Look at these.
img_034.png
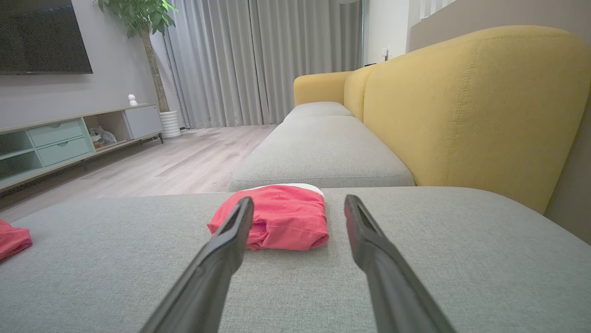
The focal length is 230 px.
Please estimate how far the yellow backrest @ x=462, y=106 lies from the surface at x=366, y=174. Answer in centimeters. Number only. 26.6
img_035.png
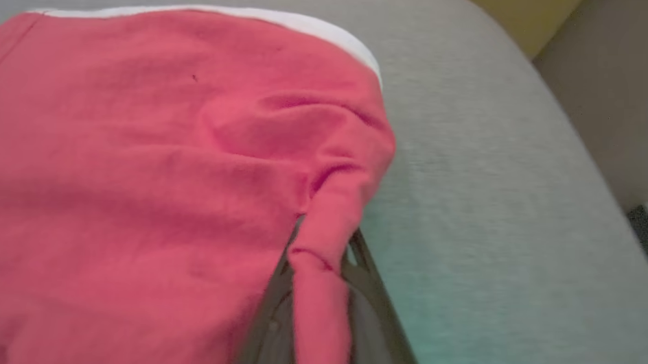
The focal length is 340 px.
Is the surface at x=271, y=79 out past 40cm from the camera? no
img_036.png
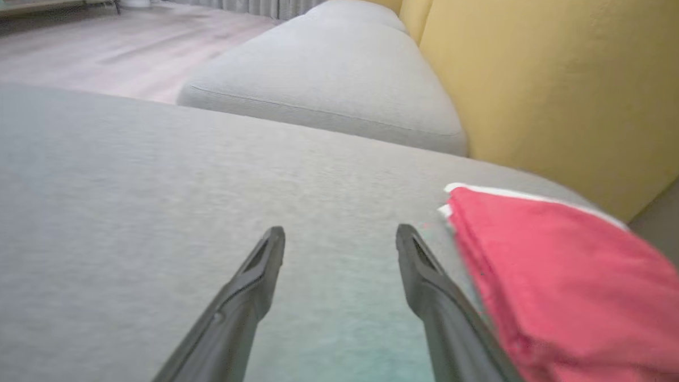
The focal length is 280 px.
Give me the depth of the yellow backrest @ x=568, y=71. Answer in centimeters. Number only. 38.7
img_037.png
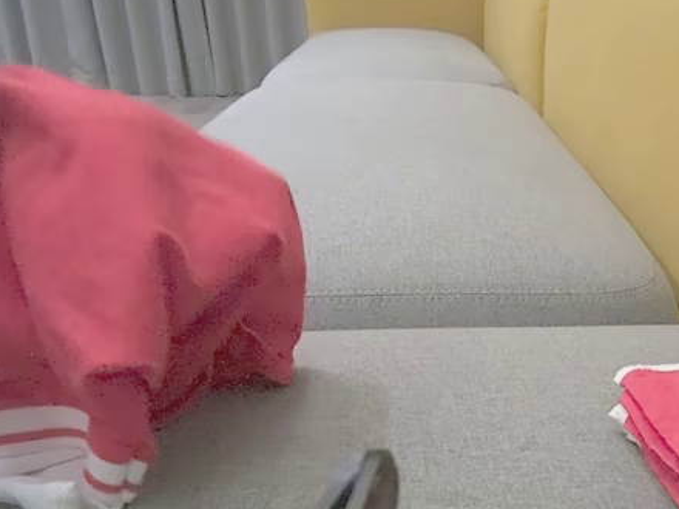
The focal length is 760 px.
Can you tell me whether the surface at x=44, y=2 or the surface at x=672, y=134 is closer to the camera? surface at x=672, y=134
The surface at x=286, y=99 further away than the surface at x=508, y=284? yes
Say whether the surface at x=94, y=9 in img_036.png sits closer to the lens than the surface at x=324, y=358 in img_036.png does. no
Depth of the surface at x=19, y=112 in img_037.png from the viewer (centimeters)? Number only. 31.8
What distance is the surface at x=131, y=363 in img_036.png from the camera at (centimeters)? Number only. 11.3
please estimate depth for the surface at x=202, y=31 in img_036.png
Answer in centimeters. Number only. 221.4
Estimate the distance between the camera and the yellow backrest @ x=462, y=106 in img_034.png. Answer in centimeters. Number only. 49.8
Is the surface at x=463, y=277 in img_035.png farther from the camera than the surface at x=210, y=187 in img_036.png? no
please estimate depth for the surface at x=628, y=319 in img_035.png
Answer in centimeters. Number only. 15.1
